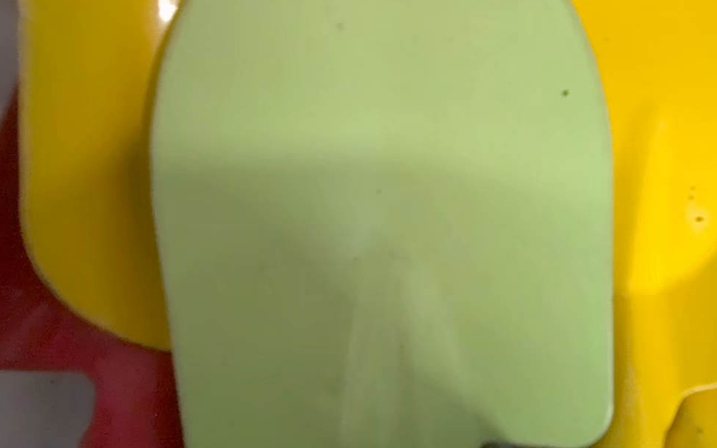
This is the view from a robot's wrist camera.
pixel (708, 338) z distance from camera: 3 inches
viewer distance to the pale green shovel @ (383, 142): 3 inches
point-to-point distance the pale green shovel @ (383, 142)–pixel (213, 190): 1 inch
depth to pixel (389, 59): 3 inches
